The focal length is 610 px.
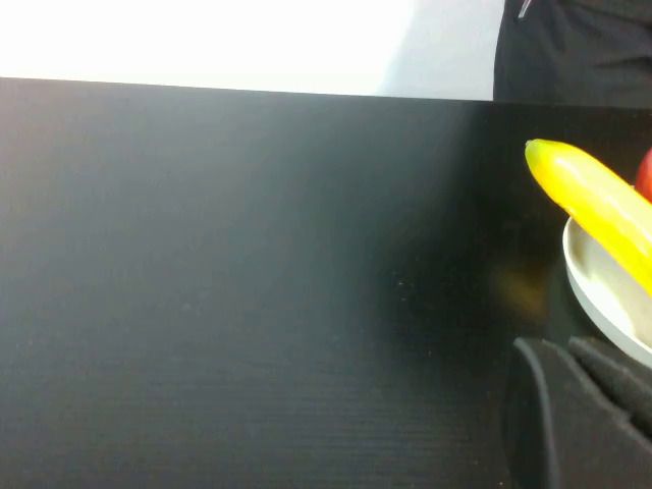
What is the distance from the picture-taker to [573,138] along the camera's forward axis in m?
0.455

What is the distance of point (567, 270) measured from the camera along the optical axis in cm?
35.5

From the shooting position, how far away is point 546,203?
40.4 cm
